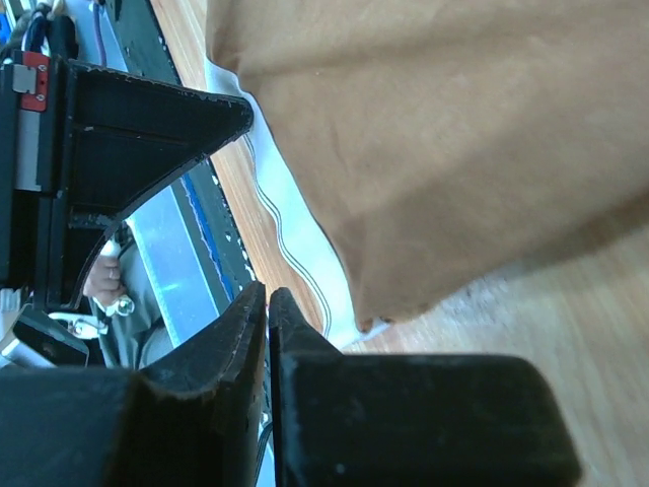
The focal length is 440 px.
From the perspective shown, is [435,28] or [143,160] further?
[143,160]

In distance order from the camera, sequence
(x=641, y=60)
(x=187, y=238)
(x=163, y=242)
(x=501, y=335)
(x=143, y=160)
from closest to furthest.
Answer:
(x=641, y=60)
(x=501, y=335)
(x=143, y=160)
(x=187, y=238)
(x=163, y=242)

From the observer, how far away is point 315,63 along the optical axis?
15.5 cm

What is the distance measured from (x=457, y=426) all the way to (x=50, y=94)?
17.2 centimetres

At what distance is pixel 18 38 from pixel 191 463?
0.890m

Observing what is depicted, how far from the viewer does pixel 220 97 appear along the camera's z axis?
0.191 m

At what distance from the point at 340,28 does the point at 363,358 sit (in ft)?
0.420

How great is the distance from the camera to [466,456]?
3.1cm

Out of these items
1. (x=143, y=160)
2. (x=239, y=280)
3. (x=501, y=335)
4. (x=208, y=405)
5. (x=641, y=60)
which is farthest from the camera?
(x=239, y=280)

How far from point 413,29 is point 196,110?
107 mm

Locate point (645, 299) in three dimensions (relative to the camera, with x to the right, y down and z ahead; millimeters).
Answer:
(65, 11, 94)

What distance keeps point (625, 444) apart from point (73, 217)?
18.9cm

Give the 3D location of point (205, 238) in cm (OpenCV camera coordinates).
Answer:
(-10.0, -0.4, 35.8)

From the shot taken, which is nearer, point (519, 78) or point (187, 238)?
point (519, 78)

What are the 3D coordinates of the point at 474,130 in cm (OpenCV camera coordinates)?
(3.7, -2.8, 11.1)

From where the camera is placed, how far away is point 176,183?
38.6 cm

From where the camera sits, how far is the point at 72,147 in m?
0.159

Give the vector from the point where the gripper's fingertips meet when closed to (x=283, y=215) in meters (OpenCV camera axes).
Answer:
(0.001, -0.030, 0.047)

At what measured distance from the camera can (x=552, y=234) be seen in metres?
0.102

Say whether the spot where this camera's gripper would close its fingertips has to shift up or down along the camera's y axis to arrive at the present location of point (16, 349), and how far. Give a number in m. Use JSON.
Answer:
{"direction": "down", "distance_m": 0.030}

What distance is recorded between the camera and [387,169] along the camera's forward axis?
0.141m

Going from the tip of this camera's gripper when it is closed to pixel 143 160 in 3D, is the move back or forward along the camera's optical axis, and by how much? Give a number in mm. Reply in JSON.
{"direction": "forward", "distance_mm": 32}

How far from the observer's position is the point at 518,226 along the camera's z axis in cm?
10.9

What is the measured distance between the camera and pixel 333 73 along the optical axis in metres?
0.150

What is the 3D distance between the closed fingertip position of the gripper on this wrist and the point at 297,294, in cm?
9.1

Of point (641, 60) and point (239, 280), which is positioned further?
point (239, 280)

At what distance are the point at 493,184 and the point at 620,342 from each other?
44 mm
